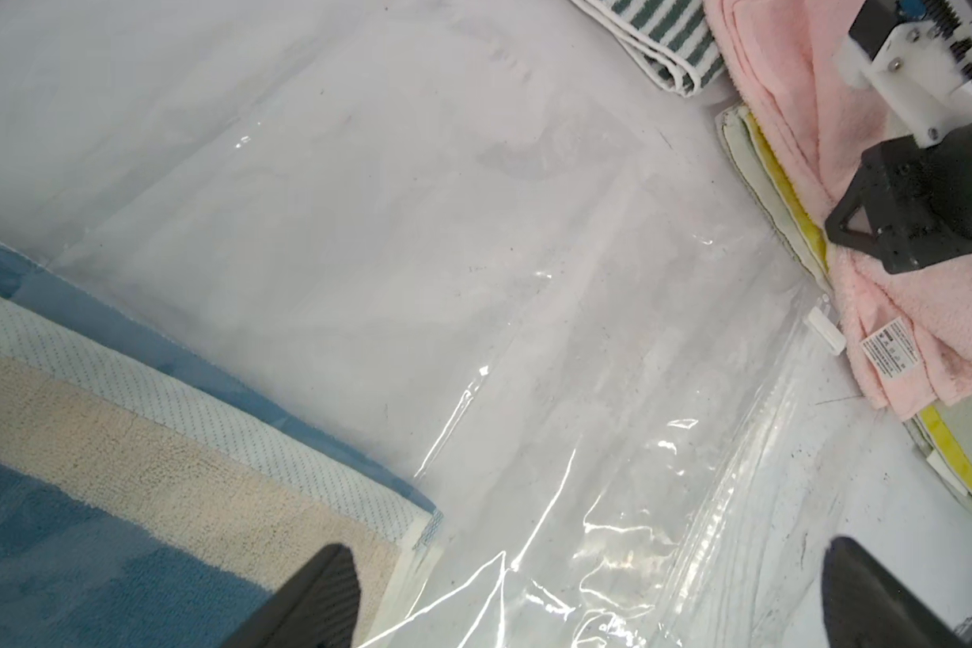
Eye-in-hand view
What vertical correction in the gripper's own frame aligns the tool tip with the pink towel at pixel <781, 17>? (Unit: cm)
5.9 cm up

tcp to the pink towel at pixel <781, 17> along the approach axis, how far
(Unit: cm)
approx. 36.0 cm

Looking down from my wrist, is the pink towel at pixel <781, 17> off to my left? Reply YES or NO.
NO

